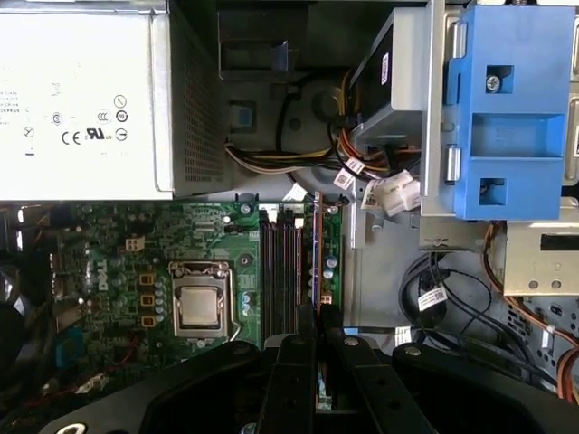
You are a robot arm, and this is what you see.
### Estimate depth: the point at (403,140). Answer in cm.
25.4 cm, roughly.

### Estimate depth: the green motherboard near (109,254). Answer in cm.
It's 30.1 cm away.

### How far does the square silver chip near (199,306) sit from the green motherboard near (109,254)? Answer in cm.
I get 8.9 cm.

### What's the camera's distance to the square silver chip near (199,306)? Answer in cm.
Close to 30.1 cm.

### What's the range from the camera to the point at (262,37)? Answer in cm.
The point at (262,37) sits about 14.6 cm away.

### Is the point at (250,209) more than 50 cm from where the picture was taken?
No.

